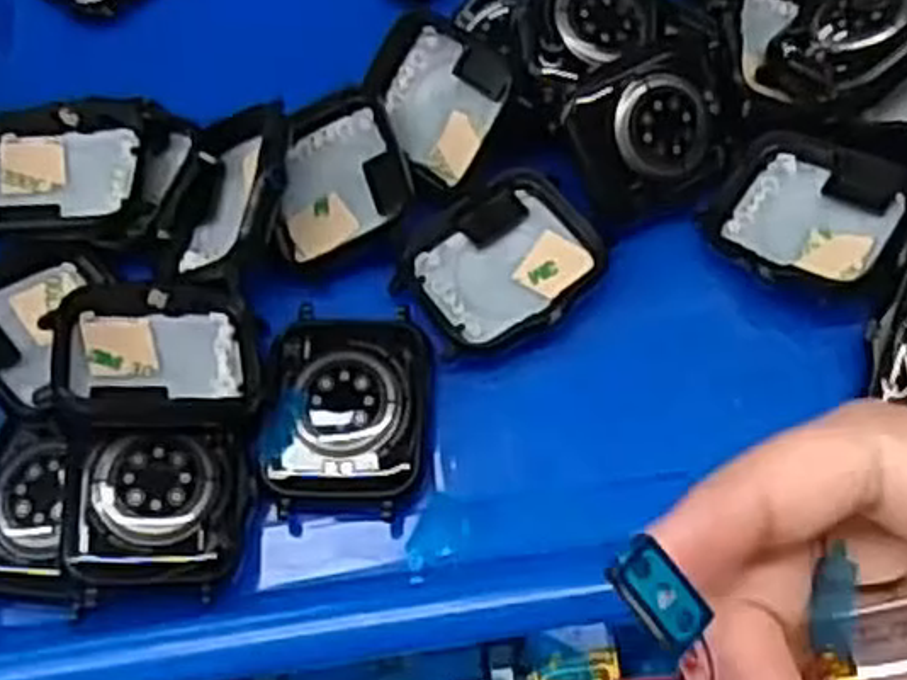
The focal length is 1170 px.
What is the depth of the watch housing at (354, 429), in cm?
25.4
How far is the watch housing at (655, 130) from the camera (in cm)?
27.4
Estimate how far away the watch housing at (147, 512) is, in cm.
24.0
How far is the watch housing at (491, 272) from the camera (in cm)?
27.3
